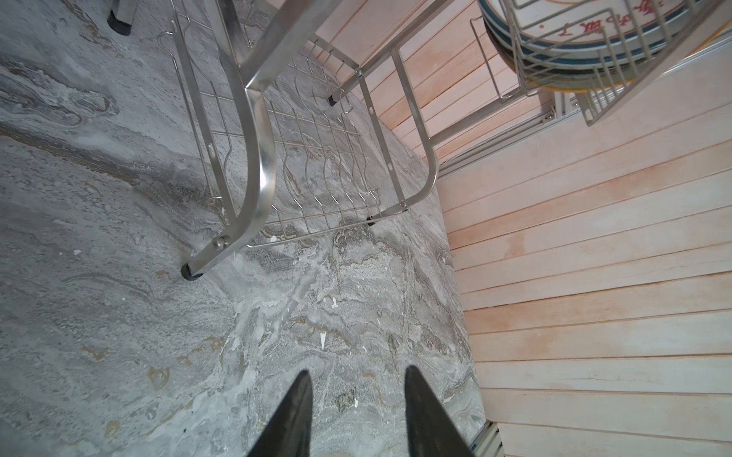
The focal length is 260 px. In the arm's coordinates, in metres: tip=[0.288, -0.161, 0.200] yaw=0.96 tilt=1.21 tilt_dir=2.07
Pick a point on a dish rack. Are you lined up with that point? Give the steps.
Dish rack: pixel (283, 148)
Where the gripper would land if lowered straight down: (181, 386)
Gap right in the image ≈ 0.042 m
Gap up in the image ≈ 0.272 m
Image right, in the arm's axes = (cos(yaw), sin(yaw)) = (cos(0.96), sin(0.96)) = (0.574, 0.819)
Image up, in the arm's axes = (-sin(yaw), cos(yaw)) = (-0.819, 0.574)
Move = gap right × image right + gap up × image up = 0.042 × (0.574, 0.819) + 0.272 × (-0.819, 0.574) = (-0.199, 0.191) m
Target = tip + move = (0.288, -0.161) + (-0.199, 0.191) = (0.089, 0.030) m
Length of the move = √((-0.199)² + 0.191²) = 0.276 m
Lined up (within 0.02 m)? 0.276 ≥ 0.02, so no
